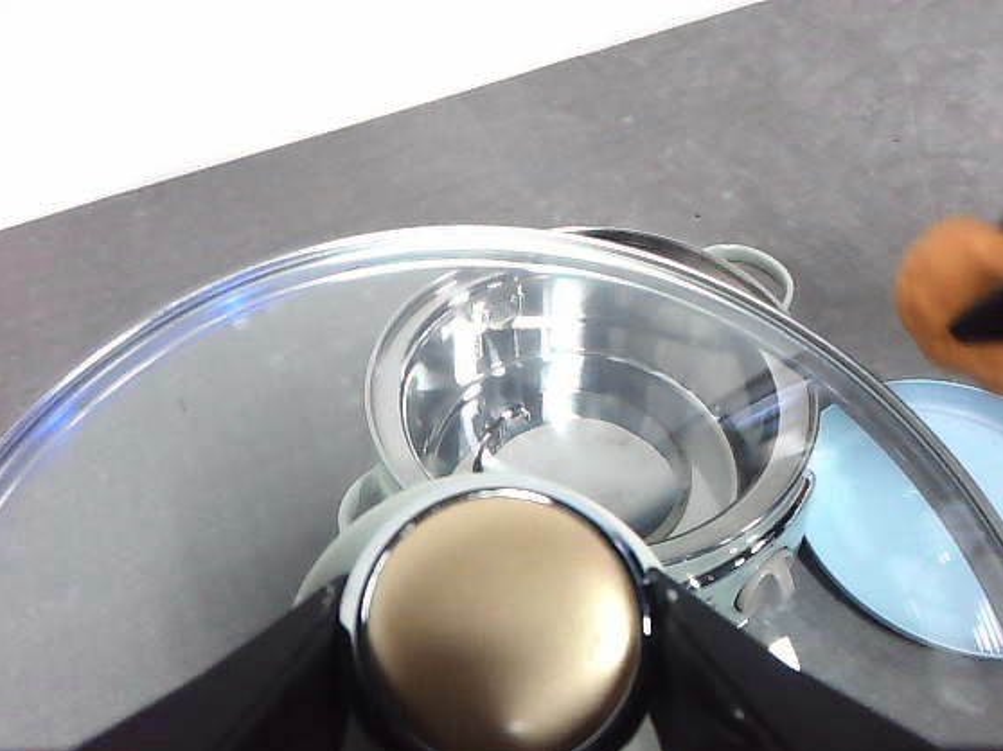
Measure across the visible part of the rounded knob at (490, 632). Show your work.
True size: about 3.6 cm
Edge pixels: (367, 632), (640, 632)
Size in the image = 640 - 367 = 273 px
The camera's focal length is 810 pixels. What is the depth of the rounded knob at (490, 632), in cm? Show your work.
Depth = focal length * true size / size in the image = 810 * 3.6 / 273 = 10.7 cm
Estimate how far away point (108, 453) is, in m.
0.595
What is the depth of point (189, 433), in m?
0.603
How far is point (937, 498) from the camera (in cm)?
18.0
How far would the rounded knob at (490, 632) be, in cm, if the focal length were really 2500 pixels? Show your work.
Depth = focal length * true size / size in the image = 2500 * 3.6 / 273 = 33.0 cm
